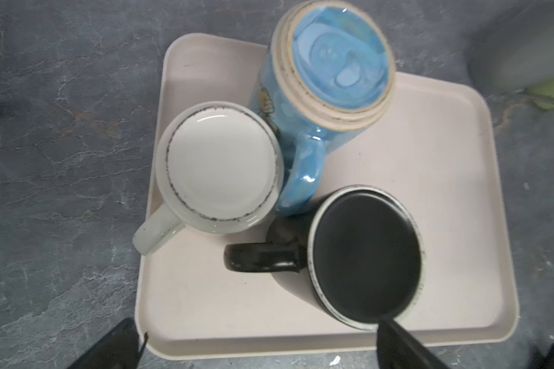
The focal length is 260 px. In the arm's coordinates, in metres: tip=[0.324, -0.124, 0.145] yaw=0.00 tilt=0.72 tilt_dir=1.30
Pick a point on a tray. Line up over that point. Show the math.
Tray: pixel (206, 312)
Where the gripper would land: (222, 282)
Gap right in the picture ≈ -0.012 m
Gap up in the picture ≈ -0.022 m
Picture right, in the arm's axes = (cos(yaw), sin(yaw)) = (cos(0.00), sin(0.00)) = (1.000, 0.000)
Picture up, in the arm's axes = (-sin(yaw), cos(yaw)) = (0.000, 1.000)
Move = gap right · picture right + gap up · picture up = -0.012 · (1.000, 0.000) + (-0.022) · (0.000, 1.000) = (-0.012, -0.022) m
Goal = tip + move = (0.324, -0.124) + (-0.012, -0.022) = (0.312, -0.146) m
Distance to move = √((-0.012)² + (-0.022)²) = 0.025 m
Lined up before moving (within 0.02 m)? 0.025 ≥ 0.02, so no
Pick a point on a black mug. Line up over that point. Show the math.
Black mug: pixel (351, 244)
Where the gripper would land: (222, 282)
Gap right in the picture ≈ 0.068 m
Gap up in the picture ≈ 0.030 m
Picture right, in the arm's axes = (cos(yaw), sin(yaw)) = (cos(0.00), sin(0.00)) = (1.000, 0.000)
Picture up, in the arm's axes = (-sin(yaw), cos(yaw)) = (0.000, 1.000)
Move = gap right · picture right + gap up · picture up = 0.068 · (1.000, 0.000) + 0.030 · (0.000, 1.000) = (0.068, 0.030) m
Goal = tip + move = (0.324, -0.124) + (0.068, 0.030) = (0.392, -0.094) m
Distance to move = √(0.068² + 0.030²) = 0.074 m
Lined up before moving (within 0.02 m)? 0.074 ≥ 0.02, so no
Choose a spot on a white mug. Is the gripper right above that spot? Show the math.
White mug: pixel (219, 172)
Where the gripper would land: (222, 282)
Gap right in the picture ≈ -0.011 m
Gap up in the picture ≈ 0.071 m
Picture right, in the arm's axes = (cos(yaw), sin(yaw)) = (cos(0.00), sin(0.00)) = (1.000, 0.000)
Picture up, in the arm's axes = (-sin(yaw), cos(yaw)) = (0.000, 1.000)
Move = gap right · picture right + gap up · picture up = -0.011 · (1.000, 0.000) + 0.071 · (0.000, 1.000) = (-0.011, 0.071) m
Goal = tip + move = (0.324, -0.124) + (-0.011, 0.071) = (0.313, -0.053) m
Distance to move = √((-0.011)² + 0.071²) = 0.072 m
Lined up (within 0.02 m)? 0.072 ≥ 0.02, so no
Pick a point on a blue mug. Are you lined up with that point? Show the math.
Blue mug: pixel (321, 95)
Where the gripper would land: (222, 282)
Gap right in the picture ≈ 0.043 m
Gap up in the picture ≈ 0.107 m
Picture right, in the arm's axes = (cos(yaw), sin(yaw)) = (cos(0.00), sin(0.00)) = (1.000, 0.000)
Picture up, in the arm's axes = (-sin(yaw), cos(yaw)) = (0.000, 1.000)
Move = gap right · picture right + gap up · picture up = 0.043 · (1.000, 0.000) + 0.107 · (0.000, 1.000) = (0.043, 0.107) m
Goal = tip + move = (0.324, -0.124) + (0.043, 0.107) = (0.367, -0.017) m
Distance to move = √(0.043² + 0.107²) = 0.115 m
Lined up (within 0.02 m)? 0.115 ≥ 0.02, so no
